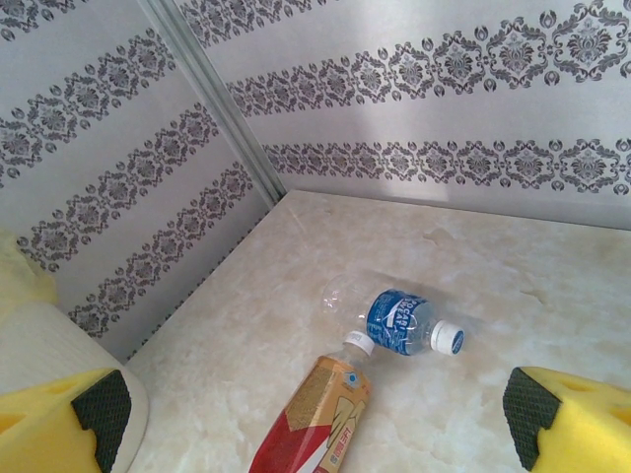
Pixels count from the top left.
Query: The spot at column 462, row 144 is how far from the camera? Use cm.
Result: About 49.1 cm from the camera.
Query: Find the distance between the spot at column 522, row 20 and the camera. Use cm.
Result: That's 35.6 cm.
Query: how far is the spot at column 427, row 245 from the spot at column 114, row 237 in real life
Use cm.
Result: The distance is about 50.2 cm.
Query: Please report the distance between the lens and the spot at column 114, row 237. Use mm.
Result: Around 645 mm.
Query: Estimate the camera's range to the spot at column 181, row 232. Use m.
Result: The depth is 0.728 m.
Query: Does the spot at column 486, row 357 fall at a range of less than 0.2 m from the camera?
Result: No
